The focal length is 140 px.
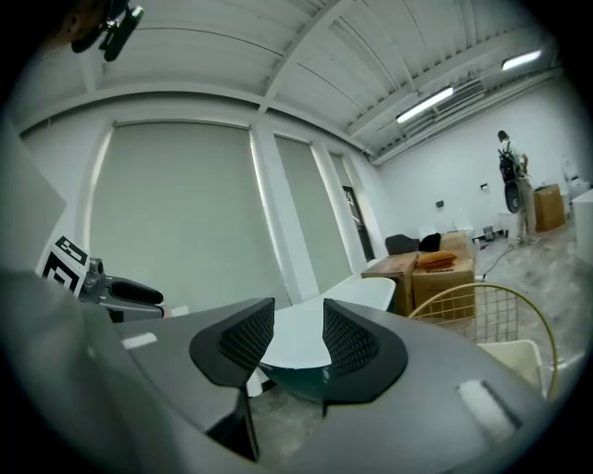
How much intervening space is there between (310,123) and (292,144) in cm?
60.2

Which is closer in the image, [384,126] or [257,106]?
[257,106]

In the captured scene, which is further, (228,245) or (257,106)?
(257,106)

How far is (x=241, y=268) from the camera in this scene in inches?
40.74

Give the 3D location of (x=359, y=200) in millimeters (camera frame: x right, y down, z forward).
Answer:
(1125, -540, 2388)

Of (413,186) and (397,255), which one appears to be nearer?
(397,255)

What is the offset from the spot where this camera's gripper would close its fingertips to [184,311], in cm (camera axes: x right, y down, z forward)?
(-65.6, 42.9, 51.9)

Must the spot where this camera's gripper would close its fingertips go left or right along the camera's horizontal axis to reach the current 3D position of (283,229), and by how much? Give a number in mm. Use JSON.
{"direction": "left", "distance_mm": 103}

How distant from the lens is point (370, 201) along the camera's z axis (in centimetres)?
224.2

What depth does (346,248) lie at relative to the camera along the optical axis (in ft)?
5.800

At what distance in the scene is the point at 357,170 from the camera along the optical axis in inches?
91.46

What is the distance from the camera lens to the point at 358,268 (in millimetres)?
1697

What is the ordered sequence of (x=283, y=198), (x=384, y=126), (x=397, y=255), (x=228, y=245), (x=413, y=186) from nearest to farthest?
(x=228, y=245) < (x=283, y=198) < (x=397, y=255) < (x=384, y=126) < (x=413, y=186)

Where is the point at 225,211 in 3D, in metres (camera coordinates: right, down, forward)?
(-0.588, -0.153, 1.075)

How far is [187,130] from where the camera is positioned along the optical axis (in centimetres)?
99.6

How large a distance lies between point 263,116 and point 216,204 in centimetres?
122.3

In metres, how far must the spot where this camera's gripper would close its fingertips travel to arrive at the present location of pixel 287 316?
0.907

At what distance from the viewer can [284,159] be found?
1603mm

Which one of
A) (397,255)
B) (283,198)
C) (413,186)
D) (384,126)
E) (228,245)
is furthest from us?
(413,186)

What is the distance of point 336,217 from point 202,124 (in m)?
1.940

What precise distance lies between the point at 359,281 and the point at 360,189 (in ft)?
5.658

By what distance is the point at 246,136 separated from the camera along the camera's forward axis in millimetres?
1377

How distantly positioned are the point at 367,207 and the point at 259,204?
1.878m

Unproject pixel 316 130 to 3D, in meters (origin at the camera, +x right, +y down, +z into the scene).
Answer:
(0.307, -1.588, 1.932)

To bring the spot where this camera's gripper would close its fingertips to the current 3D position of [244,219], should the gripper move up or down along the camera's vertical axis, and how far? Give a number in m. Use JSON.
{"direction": "up", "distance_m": 0.141}

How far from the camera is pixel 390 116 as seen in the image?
73.22 inches

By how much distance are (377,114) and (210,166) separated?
98.53 inches
